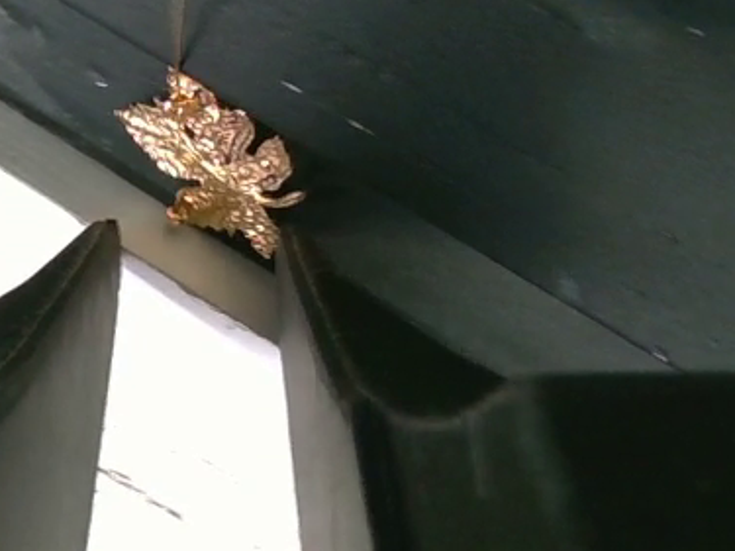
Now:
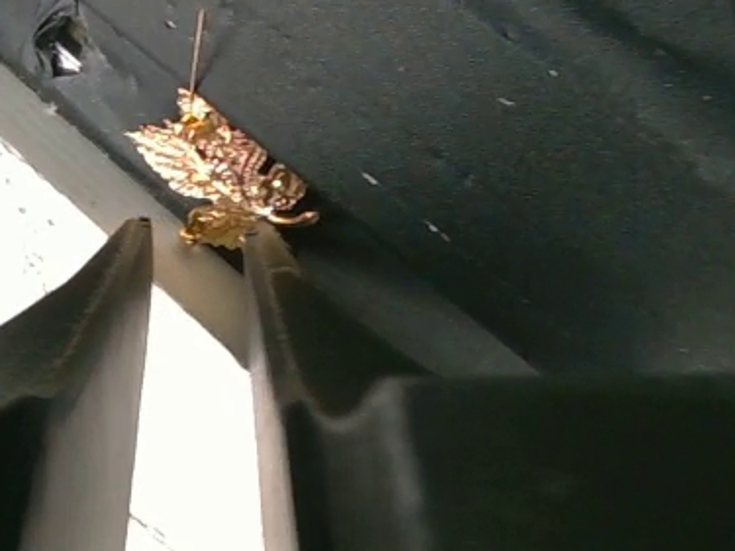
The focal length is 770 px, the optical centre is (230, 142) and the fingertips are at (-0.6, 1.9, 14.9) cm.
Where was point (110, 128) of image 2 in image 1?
[21, 84]
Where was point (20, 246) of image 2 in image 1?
out of view
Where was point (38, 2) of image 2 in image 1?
out of view
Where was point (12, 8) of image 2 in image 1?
out of view
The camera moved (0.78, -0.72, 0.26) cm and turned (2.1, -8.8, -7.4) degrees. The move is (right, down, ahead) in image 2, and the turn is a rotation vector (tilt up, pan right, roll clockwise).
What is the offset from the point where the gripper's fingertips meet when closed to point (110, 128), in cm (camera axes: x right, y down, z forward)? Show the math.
Same point in image 1: (21, 84)
Lens distortion: small
Without the rotation = (21, 84) rotated by (-2.1, 8.8, 7.4) degrees = (151, 95)
Parallax in x = 151 - 110 = 41 px
Pixels from centre = 151 - 230 = -79 px
Depth = (focal length * move right - pixels from centre * move ahead) / parallax = (770 * 0.78 - (-79) * 0.26) / 41 = (600.6 - (-20.54)) / 41 = 621.14 / 41 = 15.1 cm
Right of the camera = (x - centre x) * depth / focal length = (110 - 230) * 15.1 / 770 = -2.4 cm
Down from the camera = (y - centre y) * depth / focal length = (128 - 142) * 15.1 / 770 = -0.3 cm
From the fingertips = (right, down, depth) - fingertips = (-2.4, -0.3, 15.1) - (-0.6, 1.9, 14.9) = (-1.8, -2.2, 0.2) cm
Between the fingers? no
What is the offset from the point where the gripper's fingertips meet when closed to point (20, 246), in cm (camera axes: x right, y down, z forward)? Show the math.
Same point in image 1: out of view, so can't triangulate
Depth ≈ 17.2 cm
Right of the camera = (x - centre x) * depth / focal length = (20 - 230) * 17.2 / 770 = -4.7 cm
Down from the camera = (y - centre y) * depth / focal length = (246 - 142) * 17.2 / 770 = 2.3 cm
From the fingertips = (right, down, depth) - fingertips = (-4.7, 2.3, 17.2) - (-0.6, 1.9, 14.9) = (-4.1, 0.4, 2.3) cm
Between the fingers? no
